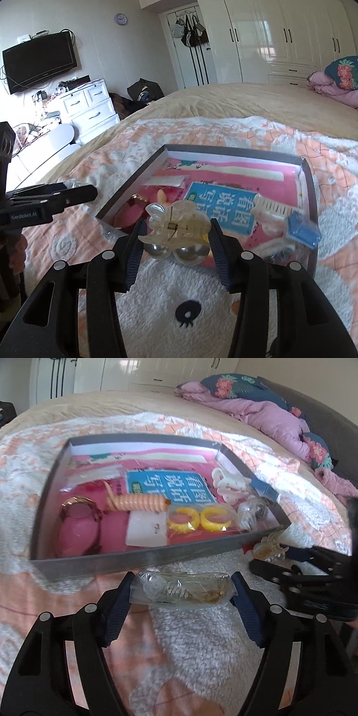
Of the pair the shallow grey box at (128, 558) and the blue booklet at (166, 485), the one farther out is the blue booklet.
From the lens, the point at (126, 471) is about 22 centimetres away.
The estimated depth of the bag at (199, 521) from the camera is 18 centimetres.
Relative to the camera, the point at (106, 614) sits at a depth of 7 centimetres.
